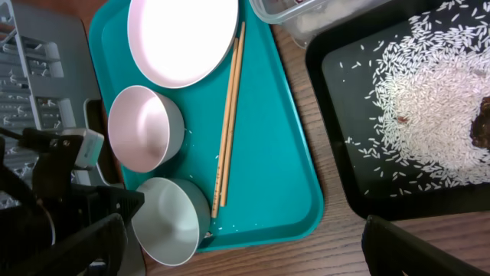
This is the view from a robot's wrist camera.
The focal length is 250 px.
Measure how far the teal tray at (272, 211) is from the gripper's fingertips. In cm, please.

roughly 23.1 cm

How far does the TCP still need to travel forward to reach the level of the black tray at (460, 199) (cm)?

roughly 10.8 cm

How much left-right adjustment before the fingers are lined up with the black tray at (460, 199) (cm)?

19.5 cm to the right

